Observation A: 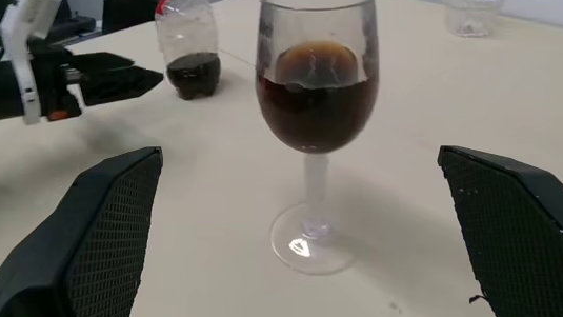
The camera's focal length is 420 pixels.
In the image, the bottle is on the left.
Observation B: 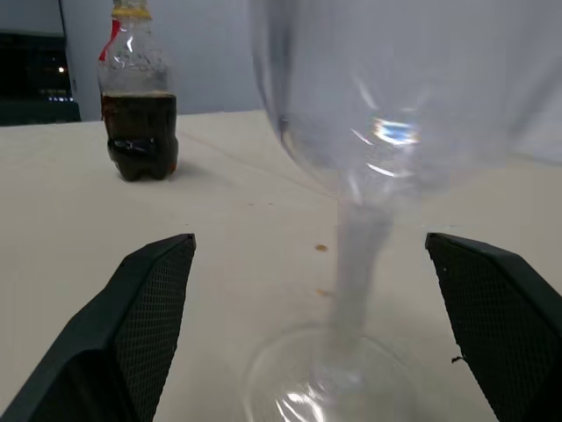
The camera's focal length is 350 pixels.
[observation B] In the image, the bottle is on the left.
